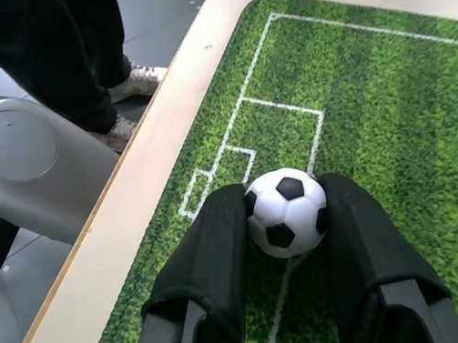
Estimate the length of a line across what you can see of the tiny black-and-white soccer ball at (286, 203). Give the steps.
Actual size: about 2.2 cm
Edges: (283, 168), (291, 256)
Size in pixels = sqrt((291 - 283)^2 + (256 - 168)^2) = 88 px
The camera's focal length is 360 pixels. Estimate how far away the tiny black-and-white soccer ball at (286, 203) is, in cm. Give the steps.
Depth = focal length * actual size / size in pixels = 360 * 2.2 / 88 = 9.0 cm
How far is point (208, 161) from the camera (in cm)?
11.8
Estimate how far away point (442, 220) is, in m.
0.103
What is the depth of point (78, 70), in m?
0.660
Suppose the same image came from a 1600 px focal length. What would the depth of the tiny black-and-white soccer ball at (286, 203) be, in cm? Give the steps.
Depth = focal length * actual size / size in pixels = 1600 * 2.2 / 88 = 40.0 cm
